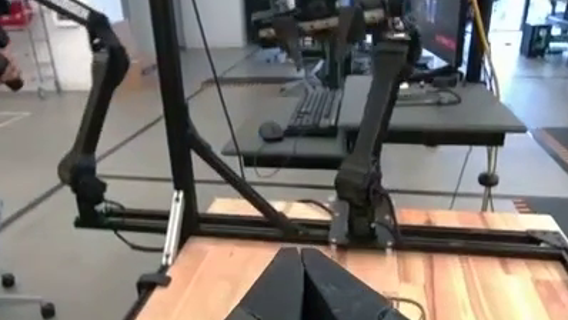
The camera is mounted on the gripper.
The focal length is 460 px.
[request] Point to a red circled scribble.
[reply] Not visible
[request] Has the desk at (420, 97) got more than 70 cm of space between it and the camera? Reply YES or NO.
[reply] YES
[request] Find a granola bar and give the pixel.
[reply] Granola bar not visible
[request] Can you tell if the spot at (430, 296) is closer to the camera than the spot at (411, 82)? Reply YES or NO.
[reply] YES
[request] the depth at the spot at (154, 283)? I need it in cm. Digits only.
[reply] 82.9
